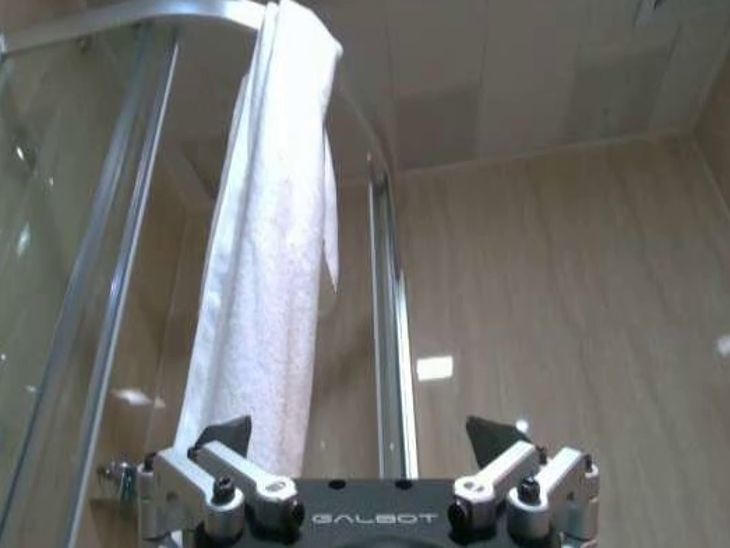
distance from the surface at [351, 310] to the surface at [300, 359] is roughly 0.97 meters
distance from the surface at [687, 7] to the surface at [479, 35] is roughly 0.64 meters
distance from the surface at [377, 155] to the surface at [579, 109] is roughly 0.90 meters
The estimated depth of the surface at [579, 109] from the camera is 1.70 meters.
The surface at [377, 155] sits 1.25 meters from the camera.
The surface at [351, 310] is more remote from the camera than the surface at [300, 359] by 0.97 meters.
From the lens, the surface at [479, 35] is about 1.47 meters away.
The surface at [423, 326] sits 1.54 meters from the camera.
